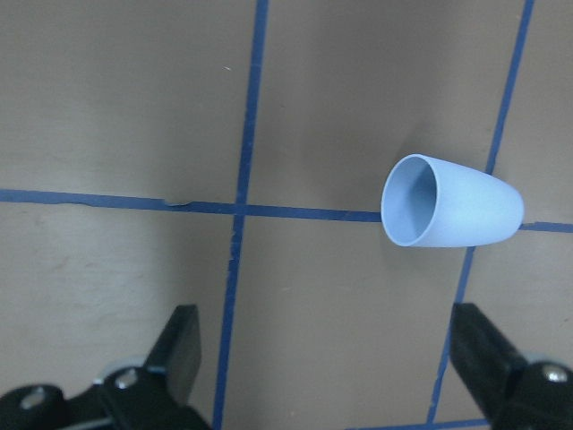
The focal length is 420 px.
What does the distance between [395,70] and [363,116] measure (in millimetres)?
47

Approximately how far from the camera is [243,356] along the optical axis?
40.1 cm

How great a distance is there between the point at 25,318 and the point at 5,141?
0.146m

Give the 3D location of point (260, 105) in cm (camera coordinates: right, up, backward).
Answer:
(-2.8, 9.0, -34.8)

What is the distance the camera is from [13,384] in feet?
1.179

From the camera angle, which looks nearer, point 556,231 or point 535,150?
point 535,150

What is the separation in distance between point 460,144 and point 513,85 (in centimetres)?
7.4

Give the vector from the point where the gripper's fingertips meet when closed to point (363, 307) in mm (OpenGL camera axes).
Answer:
(58, -55, -258)

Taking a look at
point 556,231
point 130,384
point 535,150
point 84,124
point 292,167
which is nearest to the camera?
point 130,384

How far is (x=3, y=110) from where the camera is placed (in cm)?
30.9

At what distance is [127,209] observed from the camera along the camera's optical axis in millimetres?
345

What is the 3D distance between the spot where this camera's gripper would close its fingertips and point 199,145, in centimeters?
22.7

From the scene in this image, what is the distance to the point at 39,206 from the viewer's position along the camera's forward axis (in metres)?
0.330

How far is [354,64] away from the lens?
0.357 metres

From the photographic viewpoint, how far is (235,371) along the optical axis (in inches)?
15.88

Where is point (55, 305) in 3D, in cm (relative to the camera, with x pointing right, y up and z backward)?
(-20.0, -7.7, -35.1)

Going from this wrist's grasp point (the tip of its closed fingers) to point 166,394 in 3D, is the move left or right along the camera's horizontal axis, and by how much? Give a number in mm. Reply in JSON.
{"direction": "left", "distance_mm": 41}

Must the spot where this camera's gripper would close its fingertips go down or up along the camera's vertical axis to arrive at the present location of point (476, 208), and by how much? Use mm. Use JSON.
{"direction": "up", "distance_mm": 43}

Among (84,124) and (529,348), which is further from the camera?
(529,348)

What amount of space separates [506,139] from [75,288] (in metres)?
0.416

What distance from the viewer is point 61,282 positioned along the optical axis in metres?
0.348

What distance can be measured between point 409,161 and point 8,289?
0.350 meters

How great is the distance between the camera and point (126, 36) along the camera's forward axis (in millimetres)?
315

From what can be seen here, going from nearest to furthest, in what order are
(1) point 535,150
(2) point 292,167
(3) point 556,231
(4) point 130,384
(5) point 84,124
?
(4) point 130,384 → (5) point 84,124 → (2) point 292,167 → (1) point 535,150 → (3) point 556,231

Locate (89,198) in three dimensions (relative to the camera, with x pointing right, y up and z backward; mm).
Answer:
(-165, 12, -337)

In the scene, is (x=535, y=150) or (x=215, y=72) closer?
(x=215, y=72)

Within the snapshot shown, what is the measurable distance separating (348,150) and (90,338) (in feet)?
0.918
